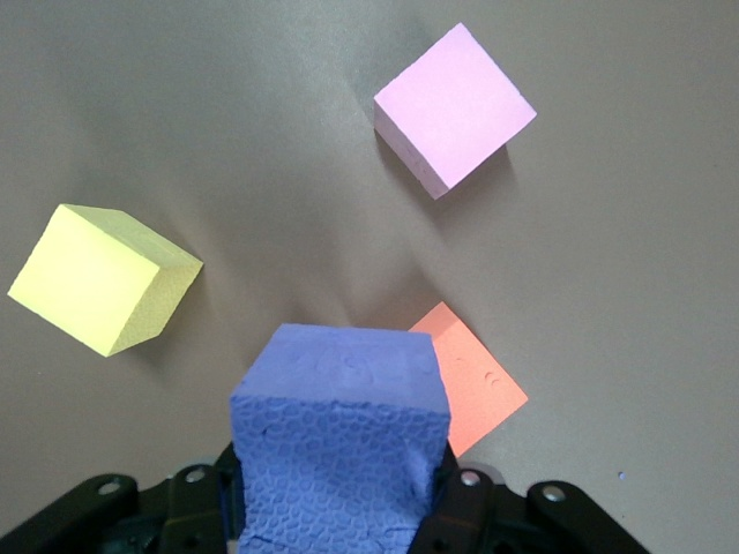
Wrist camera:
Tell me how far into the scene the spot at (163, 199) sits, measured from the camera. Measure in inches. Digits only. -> 11.6
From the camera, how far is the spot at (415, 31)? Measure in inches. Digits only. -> 11.2
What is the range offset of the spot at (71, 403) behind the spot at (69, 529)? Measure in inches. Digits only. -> 8.5
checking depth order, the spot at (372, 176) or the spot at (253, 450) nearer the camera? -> spot at (253, 450)
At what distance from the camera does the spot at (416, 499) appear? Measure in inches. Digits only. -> 4.7
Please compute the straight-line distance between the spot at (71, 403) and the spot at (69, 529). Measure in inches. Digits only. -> 10.4
